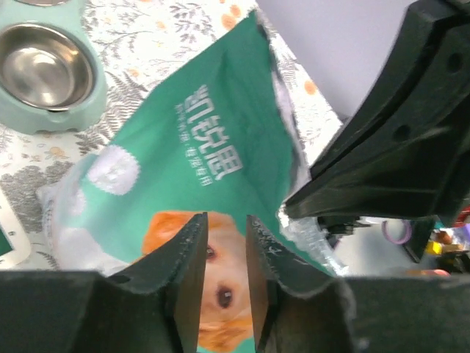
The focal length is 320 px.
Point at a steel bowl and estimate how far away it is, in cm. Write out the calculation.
Position in the image: (41, 68)
Endpoints: (23, 101), (58, 31)
Size in pixels = √((58 − 23)² + (101 − 31)²) = 78 px
Real size ≈ 10.8 cm
Depth = focal length × real size ÷ size in pixels = 320 × 10.8 ÷ 78 = 44.3 cm
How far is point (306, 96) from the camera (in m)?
0.736
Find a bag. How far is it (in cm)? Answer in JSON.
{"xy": [203, 154], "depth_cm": 19.7}
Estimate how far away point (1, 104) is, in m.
0.388
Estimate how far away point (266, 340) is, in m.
0.080
